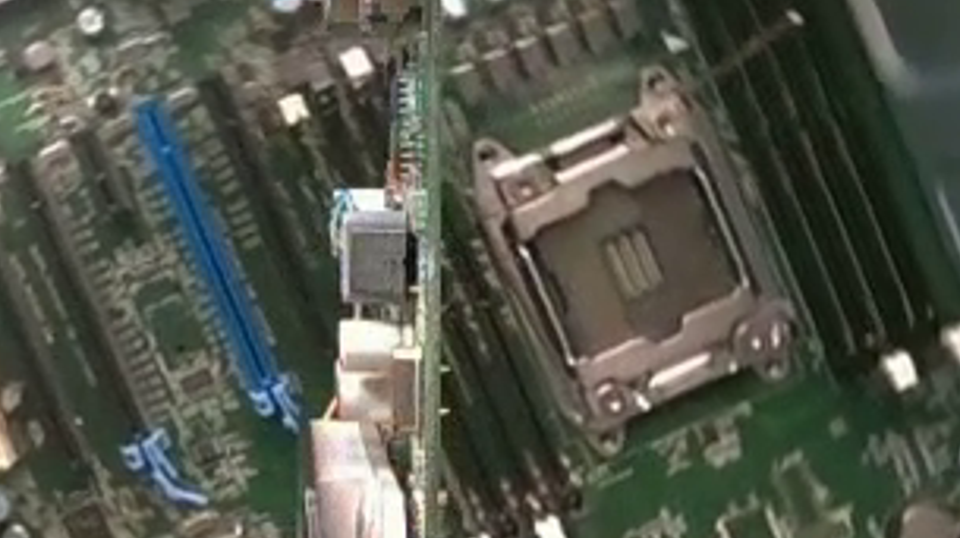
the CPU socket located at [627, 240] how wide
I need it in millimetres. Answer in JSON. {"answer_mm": 77}
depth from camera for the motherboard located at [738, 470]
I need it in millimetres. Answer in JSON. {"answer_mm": 377}
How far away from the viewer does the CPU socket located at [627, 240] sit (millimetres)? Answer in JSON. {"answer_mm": 374}
